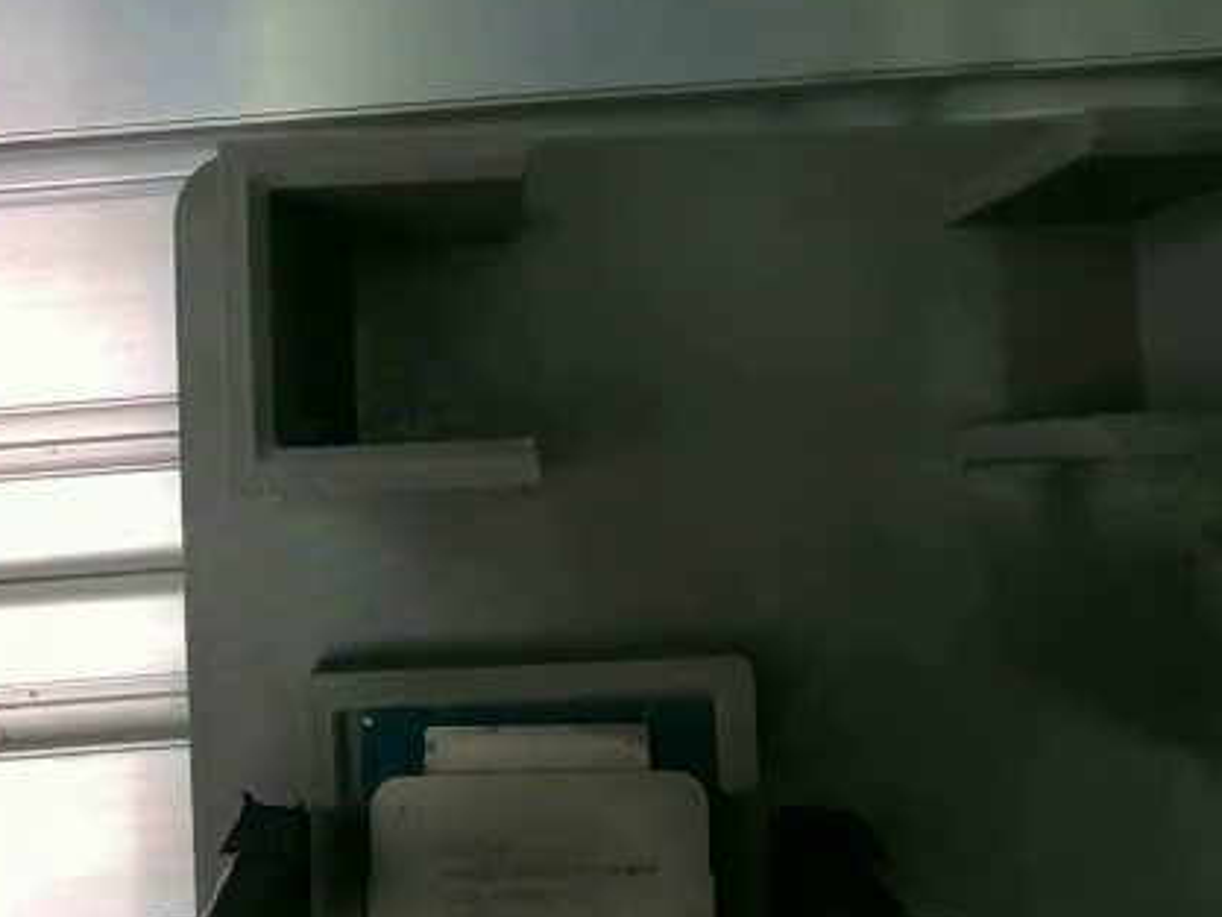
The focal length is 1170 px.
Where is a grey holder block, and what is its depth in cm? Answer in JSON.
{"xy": [1194, 279], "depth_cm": 14.9}
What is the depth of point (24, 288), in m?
0.168
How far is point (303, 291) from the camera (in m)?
0.139
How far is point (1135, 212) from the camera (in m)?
0.155
